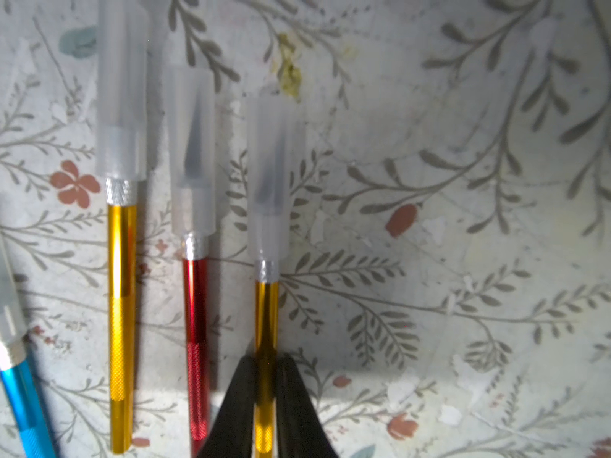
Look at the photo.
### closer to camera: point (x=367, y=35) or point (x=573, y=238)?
point (x=367, y=35)

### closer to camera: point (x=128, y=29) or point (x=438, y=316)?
point (x=128, y=29)

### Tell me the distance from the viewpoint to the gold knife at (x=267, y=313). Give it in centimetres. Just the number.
8.3

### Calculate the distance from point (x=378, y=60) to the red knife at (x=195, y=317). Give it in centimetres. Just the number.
8.7

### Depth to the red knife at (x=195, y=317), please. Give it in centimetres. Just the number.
7.7

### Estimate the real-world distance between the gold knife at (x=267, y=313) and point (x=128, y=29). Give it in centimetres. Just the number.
8.5

